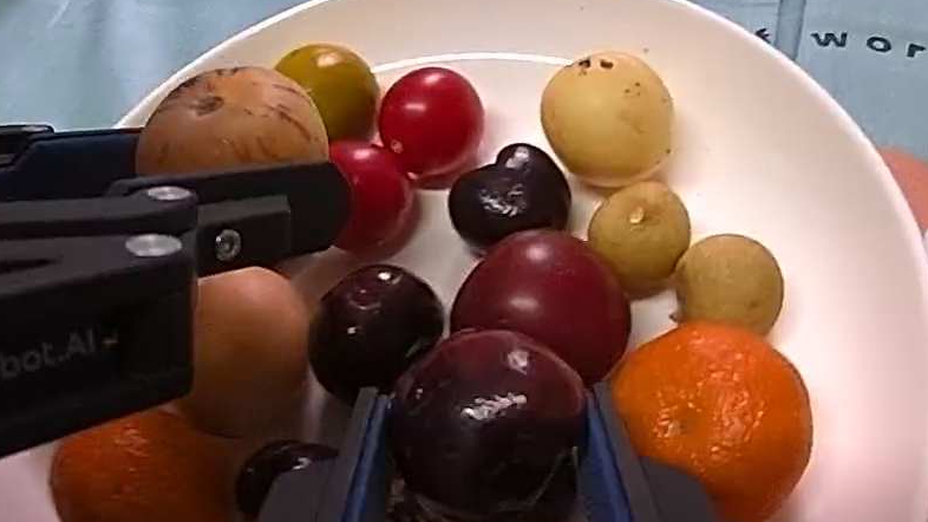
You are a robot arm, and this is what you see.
Query: Locate a dark plum and estimate the distance from the camera (centimeters).
Result: <488, 418>, 10.8cm
